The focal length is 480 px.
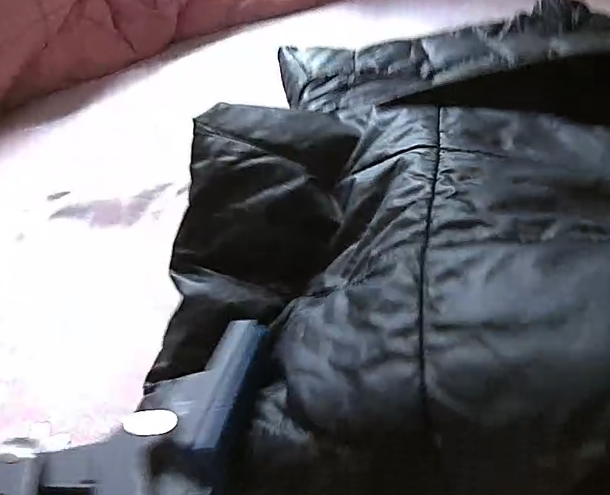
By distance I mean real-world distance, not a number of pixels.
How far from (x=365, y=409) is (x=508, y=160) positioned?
0.271 feet

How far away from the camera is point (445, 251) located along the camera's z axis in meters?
0.101

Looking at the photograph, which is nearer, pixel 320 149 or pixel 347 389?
pixel 347 389

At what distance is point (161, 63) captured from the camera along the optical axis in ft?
1.857

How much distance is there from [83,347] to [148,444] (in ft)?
0.464

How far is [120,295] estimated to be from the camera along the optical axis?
0.716ft

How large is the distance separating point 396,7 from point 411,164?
0.502 metres

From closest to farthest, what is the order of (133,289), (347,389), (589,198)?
(347,389) < (589,198) < (133,289)

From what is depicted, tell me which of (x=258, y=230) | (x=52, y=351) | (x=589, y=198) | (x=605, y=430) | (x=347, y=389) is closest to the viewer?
(x=605, y=430)

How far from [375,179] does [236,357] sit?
2.59 inches

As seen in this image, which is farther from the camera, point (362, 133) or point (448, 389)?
point (362, 133)

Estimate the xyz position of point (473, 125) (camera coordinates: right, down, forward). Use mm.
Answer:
(53, -38, 140)

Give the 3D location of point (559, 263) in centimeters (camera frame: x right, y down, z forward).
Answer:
(5.0, 0.4, 8.5)

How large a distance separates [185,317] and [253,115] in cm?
7.4

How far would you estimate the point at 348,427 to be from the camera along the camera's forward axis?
0.084 meters

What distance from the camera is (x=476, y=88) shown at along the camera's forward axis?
6.74 inches

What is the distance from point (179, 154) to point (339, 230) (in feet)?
0.755

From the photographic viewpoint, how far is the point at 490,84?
6.65 inches

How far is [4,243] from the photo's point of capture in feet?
0.950

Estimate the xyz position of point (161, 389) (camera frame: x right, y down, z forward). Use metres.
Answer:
(-0.030, 0.030, 0.094)

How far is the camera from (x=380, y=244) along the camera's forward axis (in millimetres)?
116

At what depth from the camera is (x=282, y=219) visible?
0.448ft

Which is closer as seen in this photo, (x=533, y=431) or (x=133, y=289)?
(x=533, y=431)
